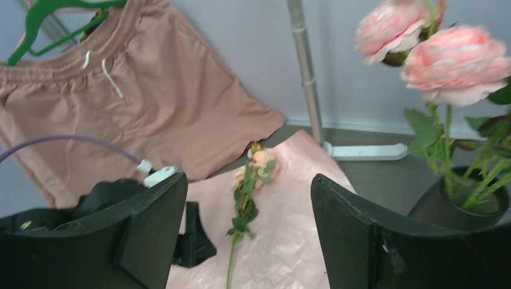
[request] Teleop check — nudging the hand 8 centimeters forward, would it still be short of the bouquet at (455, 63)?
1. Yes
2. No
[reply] 1
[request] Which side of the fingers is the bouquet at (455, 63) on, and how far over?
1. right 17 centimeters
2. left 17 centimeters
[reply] 1
